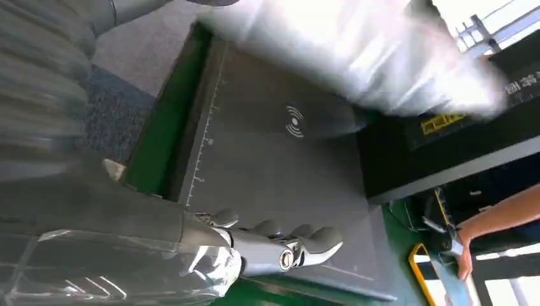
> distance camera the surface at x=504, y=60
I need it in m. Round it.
0.38
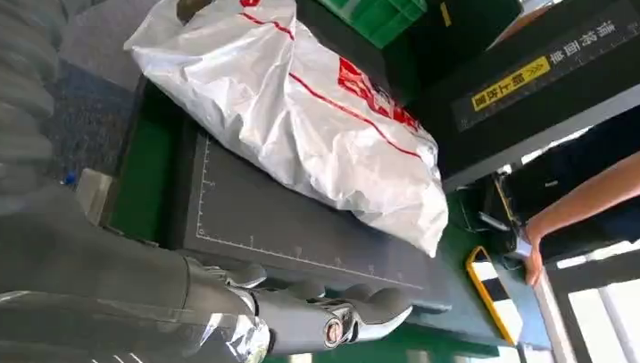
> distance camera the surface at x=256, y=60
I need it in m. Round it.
0.30
